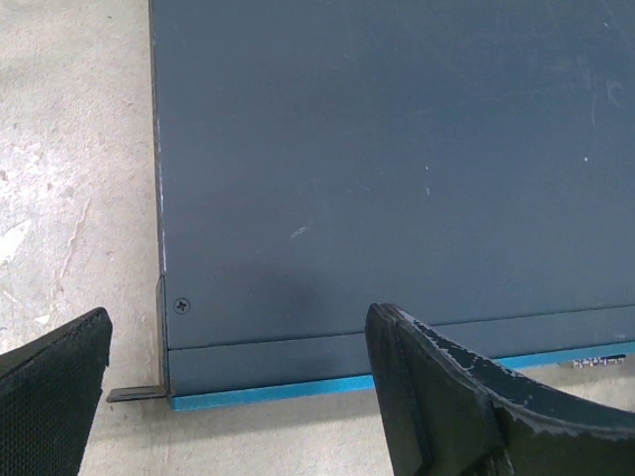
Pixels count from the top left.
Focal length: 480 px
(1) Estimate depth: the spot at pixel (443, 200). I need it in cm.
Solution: about 21.1 centimeters
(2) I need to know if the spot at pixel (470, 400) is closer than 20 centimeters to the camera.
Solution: yes
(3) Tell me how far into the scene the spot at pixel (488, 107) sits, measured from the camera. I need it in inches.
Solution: about 9.1 inches
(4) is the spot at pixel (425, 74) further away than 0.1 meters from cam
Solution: yes
